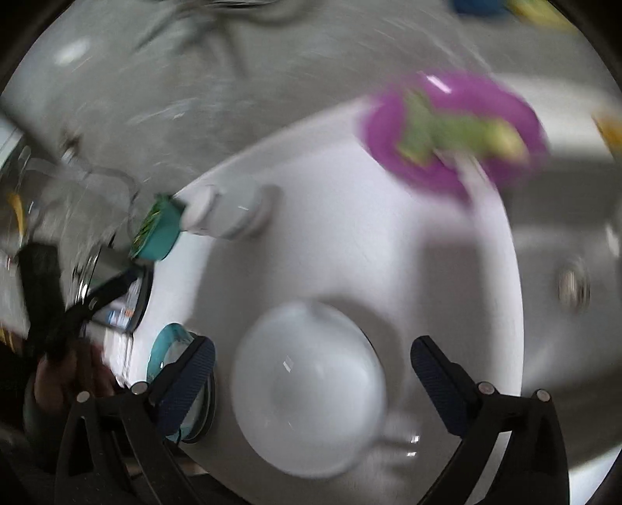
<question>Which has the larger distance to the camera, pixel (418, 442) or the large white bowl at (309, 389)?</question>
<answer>large white bowl at (309, 389)</answer>
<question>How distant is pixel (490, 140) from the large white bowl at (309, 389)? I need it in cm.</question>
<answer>32.4</answer>
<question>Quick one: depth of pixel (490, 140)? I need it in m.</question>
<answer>0.162</answer>
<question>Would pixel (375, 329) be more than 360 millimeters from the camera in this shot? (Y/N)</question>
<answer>N</answer>
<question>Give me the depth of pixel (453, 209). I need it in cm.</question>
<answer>22.9</answer>
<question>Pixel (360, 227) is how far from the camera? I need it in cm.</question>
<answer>29.1</answer>
